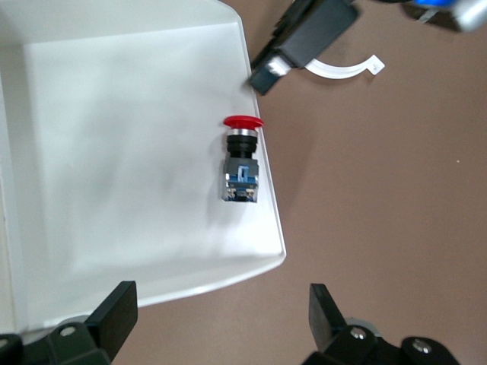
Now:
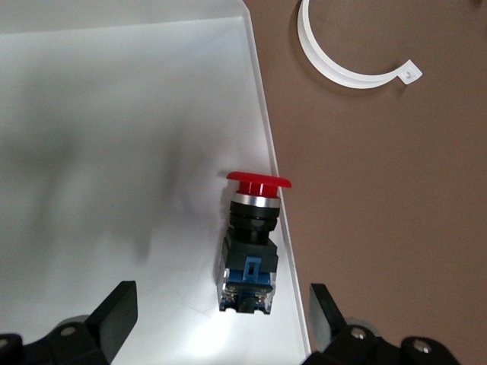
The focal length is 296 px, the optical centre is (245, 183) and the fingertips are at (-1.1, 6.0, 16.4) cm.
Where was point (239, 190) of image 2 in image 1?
[231, 127]
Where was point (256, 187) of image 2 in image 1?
[241, 123]
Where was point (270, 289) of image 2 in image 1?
[255, 186]
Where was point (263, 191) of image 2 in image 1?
[246, 125]
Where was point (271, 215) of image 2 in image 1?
[252, 140]
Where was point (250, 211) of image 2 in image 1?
[239, 138]
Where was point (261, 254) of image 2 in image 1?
[248, 164]
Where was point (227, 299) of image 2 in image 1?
[229, 196]
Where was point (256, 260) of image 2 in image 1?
[245, 168]
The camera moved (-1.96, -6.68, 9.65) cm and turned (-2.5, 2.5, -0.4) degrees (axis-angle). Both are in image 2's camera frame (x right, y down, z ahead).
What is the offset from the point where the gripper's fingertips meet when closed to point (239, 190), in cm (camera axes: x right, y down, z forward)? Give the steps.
Same point in image 1: (231, 127)
Lens distortion: small
Without the rotation = (231, 127) rotated by (2.5, -2.5, 0.4) degrees = (218, 113)
Parallax in y = 113 − 190 = -77 px
Pixels from centre = 113 − 183 = -70 px
Depth = (focal length × move down − pixels from centre × move ahead) / parallax = (296 × (-6.68) − (-70) × 9.65) / (-77) = (-1977.28 − (-675.5)) / (-77) = -1301.78 / (-77) = 16.9 cm
Right of the camera = (x − centre x) × depth / focal length = (239 − 245) × 16.9 / 296 = -0.3 cm
Down from the camera = (y − centre y) × depth / focal length = (190 − 183) × 16.9 / 296 = 0.4 cm
From the fingertips = (right, down, depth) − fingertips = (-0.3, 0.4, 16.9) − (-1.1, 6.0, 16.4) = (0.8, -5.6, 0.5) cm
Would the fingertips close on that exact spot? no
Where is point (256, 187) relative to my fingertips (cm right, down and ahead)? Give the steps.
Same point in image 1: (241, 123)
Lens distortion: small
Without the rotation = (241, 123) rotated by (2.5, -2.5, 0.4) degrees = (228, 109)
Parallax in y = 109 − 187 = -78 px
Pixels from centre = 109 − 183 = -74 px
Depth = (focal length × move down − pixels from centre × move ahead) / parallax = (296 × (-6.68) − (-74) × 9.65) / (-78) = (-1977.28 − (-714.1)) / (-78) = -1263.18 / (-78) = 16.2 cm
Right of the camera = (x − centre x) × depth / focal length = (256 − 245) × 16.2 / 296 = 0.6 cm
Down from the camera = (y − centre y) × depth / focal length = (187 − 183) × 16.2 / 296 = 0.2 cm
From the fingertips = (right, down, depth) − fingertips = (0.6, 0.2, 16.2) − (-1.1, 6.0, 16.4) = (1.7, -5.8, -0.2) cm
Would the fingertips close on that exact spot? no
